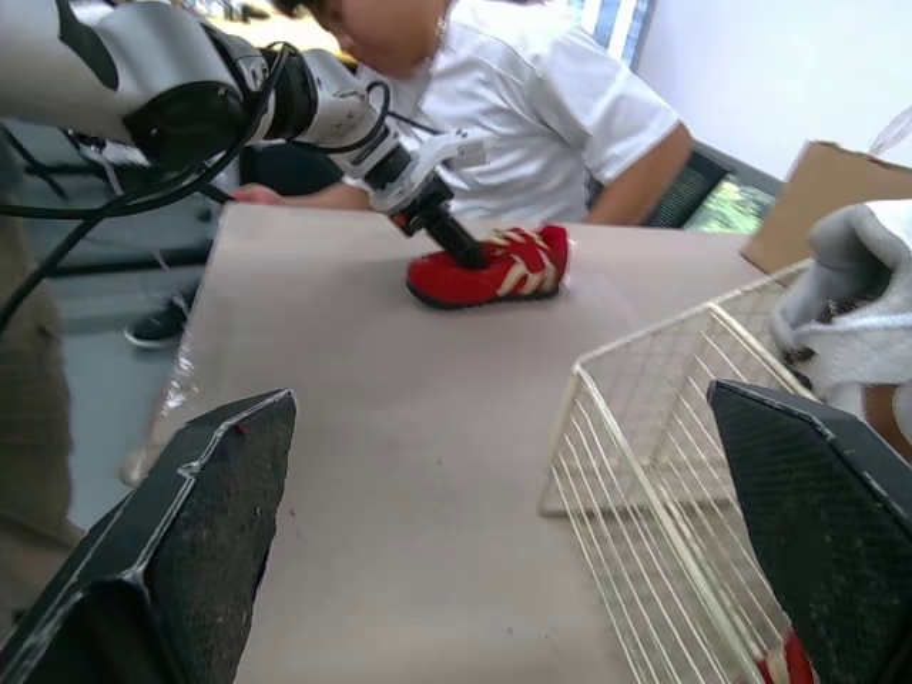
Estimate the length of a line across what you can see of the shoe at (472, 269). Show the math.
Physical span ≈ 14.8 cm
Edge pixels: (407, 277), (566, 259)
Span in the image = √((566 - 407)² + (277 - 259)²) = 160 px
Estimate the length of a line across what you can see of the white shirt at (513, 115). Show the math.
Physical span ≈ 29.5 cm
Edge pixels: (440, 48), (585, 181)
Span in the image = √((585 - 440)² + (181 - 48)²) = 197 px
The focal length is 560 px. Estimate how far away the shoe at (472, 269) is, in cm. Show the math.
Depth = focal length × physical span / span in the image = 560 × 14.8 / 160 = 51.8 cm
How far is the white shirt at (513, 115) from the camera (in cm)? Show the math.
Depth = focal length × physical span / span in the image = 560 × 29.5 / 197 = 83.9 cm
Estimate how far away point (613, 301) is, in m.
0.551
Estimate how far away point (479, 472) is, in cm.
33.9
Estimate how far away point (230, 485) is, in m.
0.074
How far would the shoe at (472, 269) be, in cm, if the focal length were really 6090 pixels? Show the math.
Depth = focal length × physical span / span in the image = 6090 × 14.8 / 160 = 563.3 cm
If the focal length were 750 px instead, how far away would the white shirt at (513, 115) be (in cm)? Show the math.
Depth = focal length × physical span / span in the image = 750 × 29.5 / 197 = 112.3 cm
